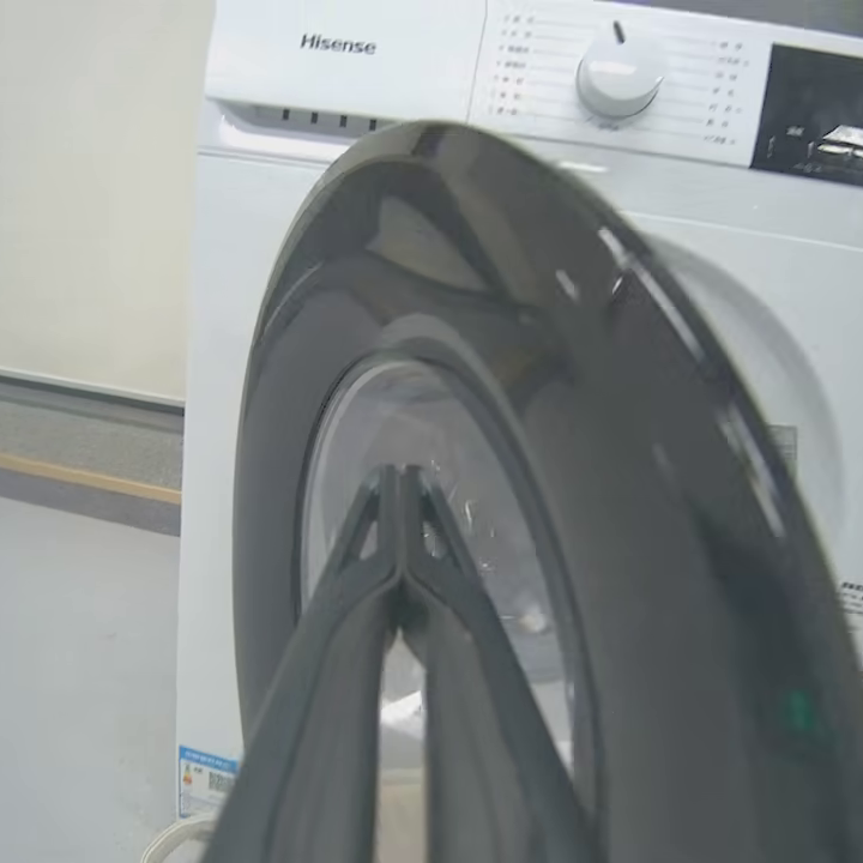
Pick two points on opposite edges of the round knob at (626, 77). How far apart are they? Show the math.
Physical size ≈ 5.2 cm
Opposite edges: (583, 55), (656, 93)
Apparent size = sqrt((656 - 583)^2 + (93 - 55)^2) = 82 px
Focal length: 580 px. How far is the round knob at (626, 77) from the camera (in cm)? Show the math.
Depth = focal length * physical size / apparent size = 580 * 5.2 / 82 = 36.8 cm
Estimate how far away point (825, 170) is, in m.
0.375
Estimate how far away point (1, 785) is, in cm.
66.3
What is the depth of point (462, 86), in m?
0.389
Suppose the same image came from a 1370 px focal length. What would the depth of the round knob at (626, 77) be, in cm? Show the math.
Depth = focal length * physical size / apparent size = 1370 * 5.2 / 82 = 86.9 cm
